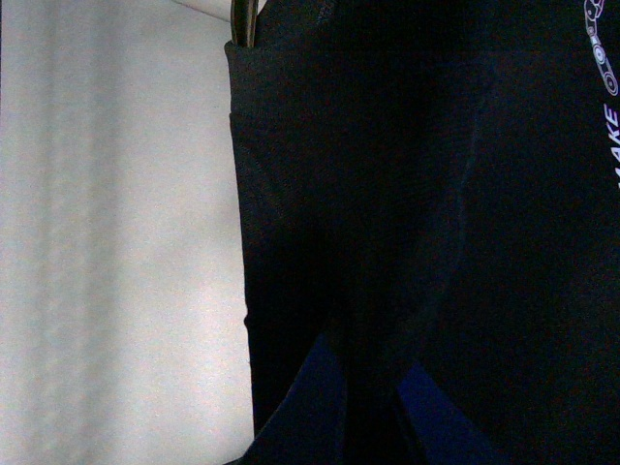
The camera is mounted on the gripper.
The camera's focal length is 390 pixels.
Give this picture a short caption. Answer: A dark, black fabric-like item fills most of a dim close-up beside a pale surface.
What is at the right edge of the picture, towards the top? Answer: Light-coloured printed lettering and a small design
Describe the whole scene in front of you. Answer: Most of my view is taken up by something black that looks like cloth, with pale printing at the right edge. A light grey or whitish surface runs along the left side, with soft, blurry bumps at its far left. The lighting is dim, and dark bluish shapes that may be my gripper's fingers show at the bottom.
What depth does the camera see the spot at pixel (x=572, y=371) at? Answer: It's roughly 16.8 cm from the lens.
